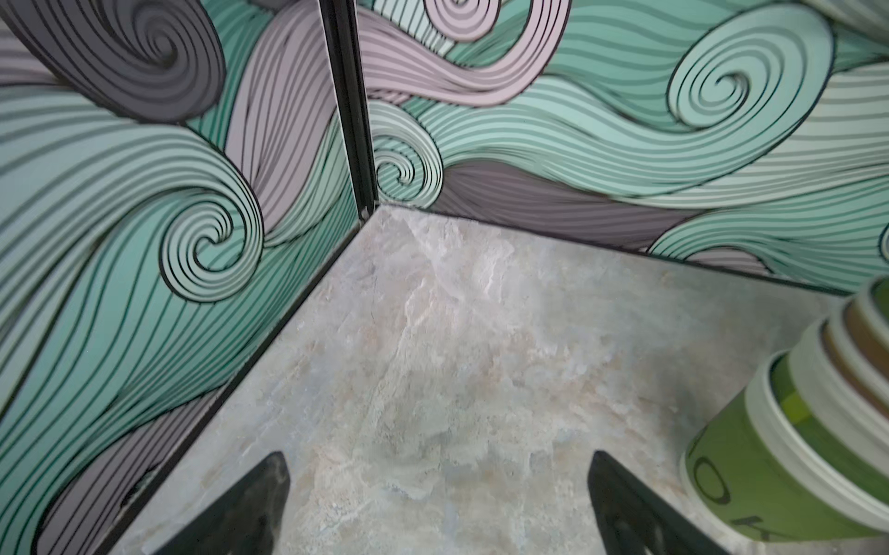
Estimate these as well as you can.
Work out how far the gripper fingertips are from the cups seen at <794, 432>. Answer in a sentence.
Measured at the fingertips, my distance to the cups seen at <794, 432> is 20.2 cm.
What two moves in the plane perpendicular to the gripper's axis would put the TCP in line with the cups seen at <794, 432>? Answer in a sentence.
Move the gripper 18.9 cm to the right and 5.0 cm down.
